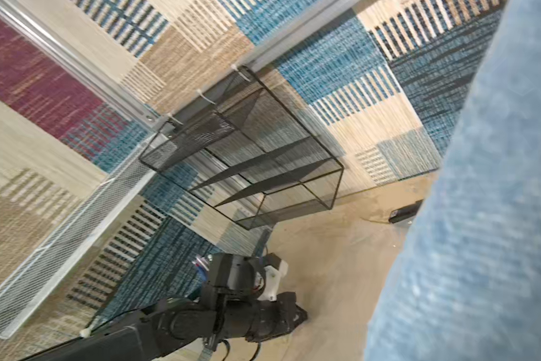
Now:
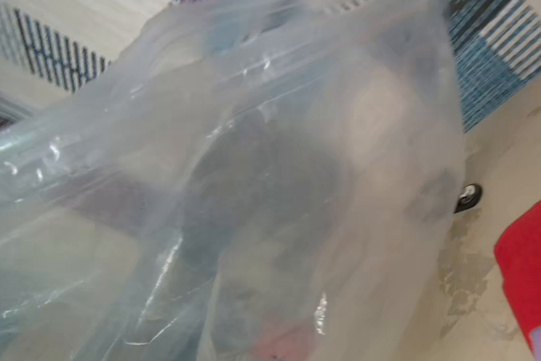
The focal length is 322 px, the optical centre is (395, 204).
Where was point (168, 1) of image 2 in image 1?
out of view
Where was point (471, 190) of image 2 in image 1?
hidden
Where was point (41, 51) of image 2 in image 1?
out of view
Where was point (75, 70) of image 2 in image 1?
out of view
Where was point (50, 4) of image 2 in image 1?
out of view
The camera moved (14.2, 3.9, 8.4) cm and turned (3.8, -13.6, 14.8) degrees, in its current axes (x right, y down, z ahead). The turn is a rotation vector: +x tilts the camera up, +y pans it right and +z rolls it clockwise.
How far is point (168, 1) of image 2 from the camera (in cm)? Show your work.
Match in image 1: out of view, so can't triangulate
Depth ≈ 50.9 cm
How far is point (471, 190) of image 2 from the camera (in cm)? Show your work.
Match in image 1: hidden, so can't triangulate
Depth ≈ 49.7 cm
